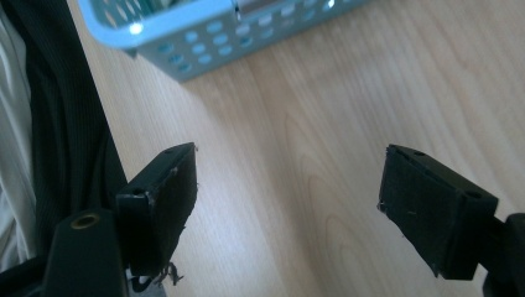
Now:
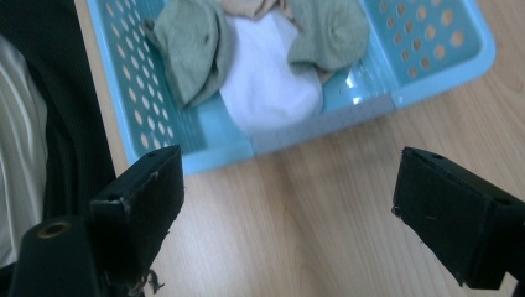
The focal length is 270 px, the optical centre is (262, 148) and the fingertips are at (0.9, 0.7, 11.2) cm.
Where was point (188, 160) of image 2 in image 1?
[154, 22]
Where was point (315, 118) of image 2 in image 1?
out of view
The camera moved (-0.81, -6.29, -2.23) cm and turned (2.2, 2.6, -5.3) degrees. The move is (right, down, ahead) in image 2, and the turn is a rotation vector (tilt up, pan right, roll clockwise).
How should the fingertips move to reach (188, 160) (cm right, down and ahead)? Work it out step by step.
In image 1: (154, 22)
Lens distortion: small
With the camera's turn undone = (154, 22) rotated by (-2.2, -2.6, 5.3) degrees = (153, 22)
Disparity in y = 22 − 160 = -138 px
Pixels from centre = 22 − 148 = -126 px
Depth = (focal length × move down − pixels from centre × move ahead) ÷ disparity = (270 × (-6.29) − (-126) × (-2.23)) ÷ (-138) = (-1698.3 − 280.98) ÷ (-138) = -1979.28 ÷ (-138) = 14.3 cm
Right of the camera = (x − centre x) × depth ÷ focal length = (188 − 262) × 14.3 ÷ 270 = -3.9 cm
Down from the camera = (y − centre y) × depth ÷ focal length = (160 − 148) × 14.3 ÷ 270 = 0.6 cm
From the fingertips = (right, down, depth) − fingertips = (-3.9, 0.6, 14.3) − (0.9, 0.7, 11.2) = (-4.8, -0.1, 3.1) cm
Between the fingers? no
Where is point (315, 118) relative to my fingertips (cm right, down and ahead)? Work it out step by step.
In image 1: out of view, so can't triangulate
Estimated depth ≈ 14.5 cm
Right of the camera = (x − centre x) × depth ÷ focal length = (315 − 262) × 14.5 ÷ 270 = 2.8 cm
Down from the camera = (y − centre y) × depth ÷ focal length = (118 − 148) × 14.5 ÷ 270 = -1.6 cm
From the fingertips = (right, down, depth) − fingertips = (2.8, -1.6, 14.5) − (0.9, 0.7, 11.2) = (1.9, -2.3, 3.3) cm
Between the fingers? no
